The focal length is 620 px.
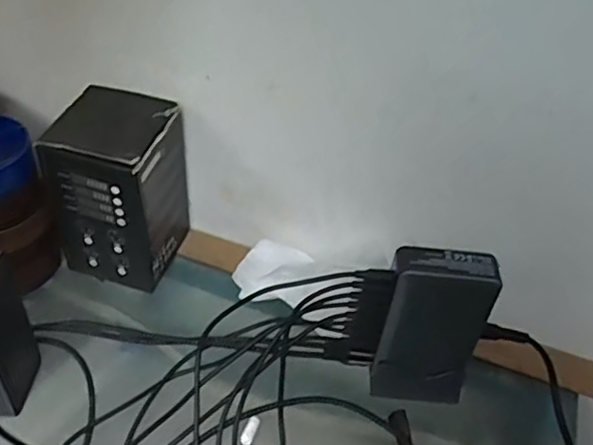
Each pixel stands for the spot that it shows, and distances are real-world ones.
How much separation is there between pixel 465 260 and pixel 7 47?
1.410 ft

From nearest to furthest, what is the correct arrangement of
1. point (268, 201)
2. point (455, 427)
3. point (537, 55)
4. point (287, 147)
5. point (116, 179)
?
point (537, 55), point (116, 179), point (287, 147), point (268, 201), point (455, 427)

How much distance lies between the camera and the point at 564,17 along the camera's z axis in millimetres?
379

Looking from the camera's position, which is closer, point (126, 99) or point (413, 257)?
point (413, 257)

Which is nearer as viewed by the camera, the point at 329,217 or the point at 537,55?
the point at 537,55

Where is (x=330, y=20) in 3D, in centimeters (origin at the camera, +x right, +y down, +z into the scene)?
(2.3, -14.0, 43.0)

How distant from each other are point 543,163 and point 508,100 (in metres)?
0.061

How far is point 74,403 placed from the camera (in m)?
0.475

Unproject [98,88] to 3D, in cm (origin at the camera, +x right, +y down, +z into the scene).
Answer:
(-16.7, -11.3, 52.4)

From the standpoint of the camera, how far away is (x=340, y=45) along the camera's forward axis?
435 mm

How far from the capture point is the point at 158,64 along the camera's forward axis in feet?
1.681

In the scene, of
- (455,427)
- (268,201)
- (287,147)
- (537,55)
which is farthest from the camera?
(455,427)

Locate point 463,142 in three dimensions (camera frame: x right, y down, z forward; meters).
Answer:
(0.126, -0.060, 0.466)

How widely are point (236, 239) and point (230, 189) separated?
0.193 ft

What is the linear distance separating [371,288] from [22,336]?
0.839ft

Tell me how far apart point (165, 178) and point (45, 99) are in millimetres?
145

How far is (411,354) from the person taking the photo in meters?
0.484

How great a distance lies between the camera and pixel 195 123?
0.532m

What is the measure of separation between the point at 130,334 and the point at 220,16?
26.3 centimetres

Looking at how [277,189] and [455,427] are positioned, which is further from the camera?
[455,427]

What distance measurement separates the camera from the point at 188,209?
61.2 cm

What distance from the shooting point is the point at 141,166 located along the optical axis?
45.5 centimetres

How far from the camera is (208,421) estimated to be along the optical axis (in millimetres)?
458
